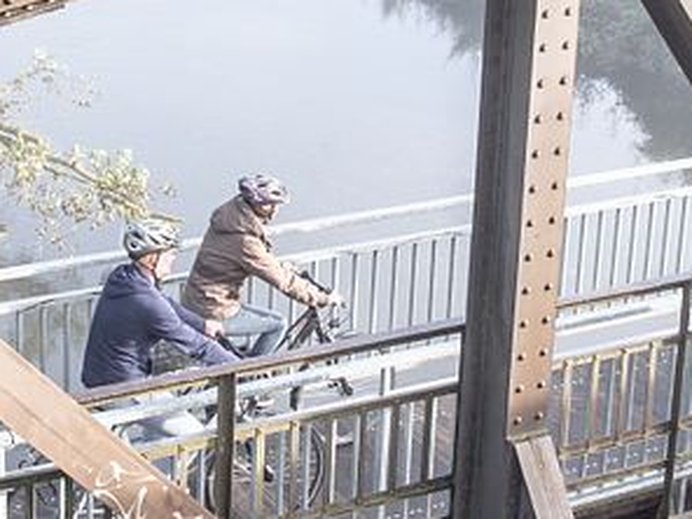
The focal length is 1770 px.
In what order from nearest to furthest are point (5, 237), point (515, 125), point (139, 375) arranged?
1. point (515, 125)
2. point (139, 375)
3. point (5, 237)

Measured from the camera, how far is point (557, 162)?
6.39 m

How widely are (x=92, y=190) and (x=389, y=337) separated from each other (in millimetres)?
13656

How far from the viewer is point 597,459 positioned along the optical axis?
8770 millimetres

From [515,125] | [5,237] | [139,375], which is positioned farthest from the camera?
[5,237]

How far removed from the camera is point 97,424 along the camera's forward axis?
5.71 m

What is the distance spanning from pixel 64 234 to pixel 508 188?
14919 millimetres

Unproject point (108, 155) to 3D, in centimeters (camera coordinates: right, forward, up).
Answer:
(-288, 2135, 126)

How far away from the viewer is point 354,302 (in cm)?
1081

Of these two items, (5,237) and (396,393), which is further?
(5,237)

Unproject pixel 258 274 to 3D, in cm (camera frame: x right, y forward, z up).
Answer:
(-46, 920, -8)

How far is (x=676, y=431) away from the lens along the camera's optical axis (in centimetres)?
785

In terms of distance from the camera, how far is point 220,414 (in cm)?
650

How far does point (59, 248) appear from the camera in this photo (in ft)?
69.6

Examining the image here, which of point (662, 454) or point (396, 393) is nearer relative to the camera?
point (396, 393)

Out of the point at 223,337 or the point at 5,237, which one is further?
the point at 5,237

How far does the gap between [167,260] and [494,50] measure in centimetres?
269

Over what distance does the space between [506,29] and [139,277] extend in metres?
2.61

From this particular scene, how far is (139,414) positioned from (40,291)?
13.3 m

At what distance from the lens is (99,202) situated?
788 inches

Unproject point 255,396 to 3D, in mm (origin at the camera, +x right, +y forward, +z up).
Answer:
(-437, 8583, -662)

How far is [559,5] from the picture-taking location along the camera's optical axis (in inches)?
244

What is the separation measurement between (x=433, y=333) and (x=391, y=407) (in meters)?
0.47
